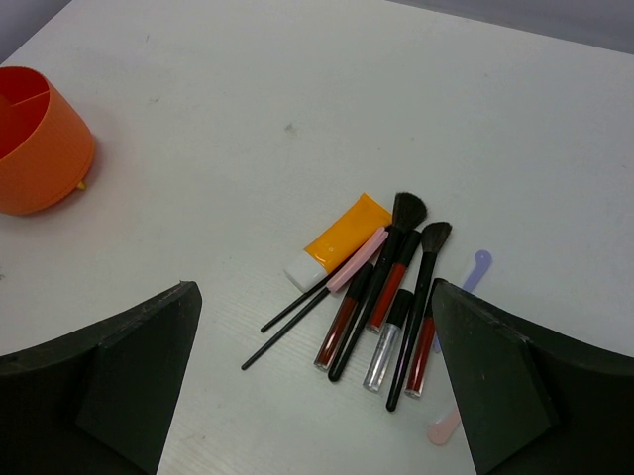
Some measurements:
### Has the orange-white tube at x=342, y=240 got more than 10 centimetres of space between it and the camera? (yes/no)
Yes

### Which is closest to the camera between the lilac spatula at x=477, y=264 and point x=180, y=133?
The lilac spatula at x=477, y=264

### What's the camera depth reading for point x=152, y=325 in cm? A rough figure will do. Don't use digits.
Eleven centimetres

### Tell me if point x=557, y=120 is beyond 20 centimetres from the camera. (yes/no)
Yes

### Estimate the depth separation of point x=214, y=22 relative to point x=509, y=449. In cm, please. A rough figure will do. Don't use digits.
Forty-eight centimetres

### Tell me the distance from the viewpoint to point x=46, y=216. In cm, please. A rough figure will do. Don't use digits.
Forty-four centimetres

